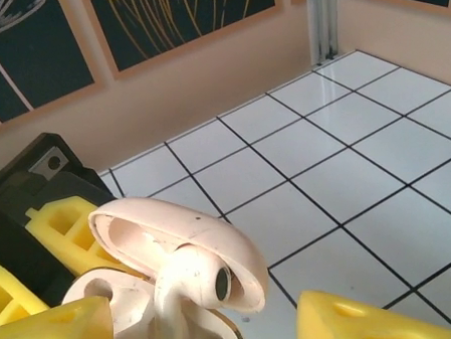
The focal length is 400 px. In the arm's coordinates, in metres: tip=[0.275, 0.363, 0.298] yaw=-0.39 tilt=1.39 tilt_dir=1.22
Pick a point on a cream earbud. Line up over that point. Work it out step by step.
Cream earbud: pixel (195, 274)
Spot straight below the gripper: (202, 314)
Error right in the image ≈ 0.001 m
Error up in the image ≈ 0.004 m
Image right, in the arm's axes = (cos(yaw), sin(yaw)) = (cos(-0.39), sin(-0.39)) = (0.925, -0.380)
Image up, in the arm's axes = (-sin(yaw), cos(yaw)) = (0.380, 0.925)
Move = error right × image right + error up × image up = 0.001 × (0.925, -0.380) + 0.004 × (0.380, 0.925) = (0.002, 0.003) m
Target = tip + move = (0.275, 0.363) + (0.002, 0.003) = (0.277, 0.366) m
Distance to move = √(0.002² + 0.003²) = 0.004 m
Lined up before the move (within 0.02 m)? 0.004 < 0.02, so yes
